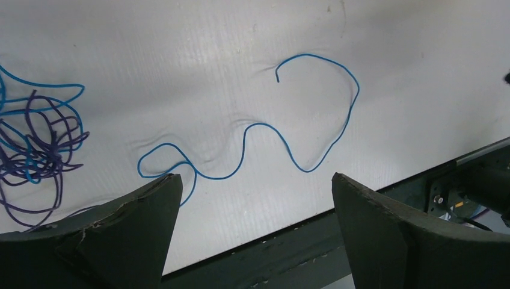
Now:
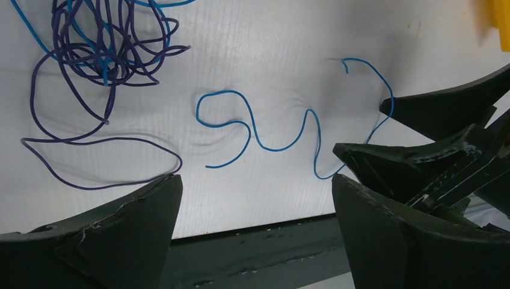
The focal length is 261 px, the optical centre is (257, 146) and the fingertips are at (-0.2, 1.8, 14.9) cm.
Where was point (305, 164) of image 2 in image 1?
[277, 170]
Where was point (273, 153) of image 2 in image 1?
[228, 178]
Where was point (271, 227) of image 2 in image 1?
[266, 239]
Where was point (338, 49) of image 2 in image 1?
[269, 54]
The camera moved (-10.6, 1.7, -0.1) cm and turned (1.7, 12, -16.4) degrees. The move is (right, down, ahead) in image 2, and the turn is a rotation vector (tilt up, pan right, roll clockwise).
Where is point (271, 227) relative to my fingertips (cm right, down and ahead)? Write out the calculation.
Same point in image 1: (266, 239)
Lens distortion: small
With the camera's turn undone = (266, 239) rotated by (-1.7, -12, 16.4) degrees = (182, 241)
Parallax in x = 182 − 271 = -89 px
Pixels from centre = 182 − 257 = -75 px
Depth = (focal length × move right − pixels from centre × move ahead) / parallax = (261 × (-10.6) − (-75) × (-0.1)) / (-89) = (-2766.6 − 7.5) / (-89) = -2774.1 / (-89) = 31.2 cm
Right of the camera = (x − centre x) × depth / focal length = (271 − 257) × 31.2 / 261 = 1.7 cm
Down from the camera = (y − centre y) × depth / focal length = (227 − 146) × 31.2 / 261 = 9.7 cm
Offset = (right, down, depth) − fingertips = (1.7, 9.7, 31.2) − (-0.2, 1.8, 14.9) = (1.9, 7.9, 16.3) cm
If I closed now, would that point be between the fingertips? no
